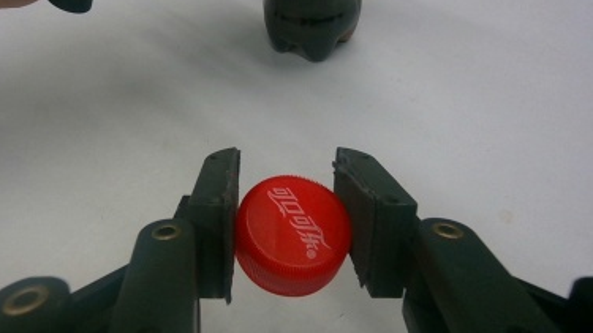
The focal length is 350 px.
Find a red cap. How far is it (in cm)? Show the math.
Position in the image: (293, 223)
Opposite edges: (293, 177), (293, 295)
Span in the image = 295 − 177 = 118 px
Actual span ≈ 2.9 cm
Distance = focal length × actual span ÷ span in the image = 350 × 2.9 ÷ 118 = 8.6 cm
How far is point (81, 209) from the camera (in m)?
0.189
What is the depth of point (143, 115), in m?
0.221
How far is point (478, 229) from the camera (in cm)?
16.0
